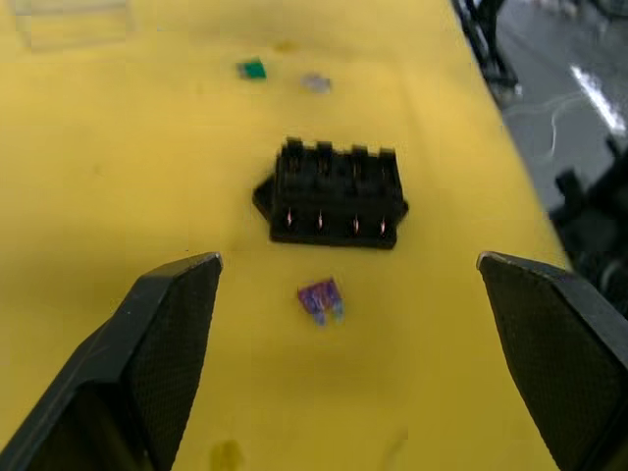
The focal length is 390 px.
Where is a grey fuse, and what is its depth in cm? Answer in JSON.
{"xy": [314, 81], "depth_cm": 28.0}
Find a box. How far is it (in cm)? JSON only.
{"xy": [335, 195], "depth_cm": 19.0}
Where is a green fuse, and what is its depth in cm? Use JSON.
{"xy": [251, 69], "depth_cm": 27.4}
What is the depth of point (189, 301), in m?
0.080
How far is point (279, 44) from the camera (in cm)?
30.2
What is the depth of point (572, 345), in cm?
6.7
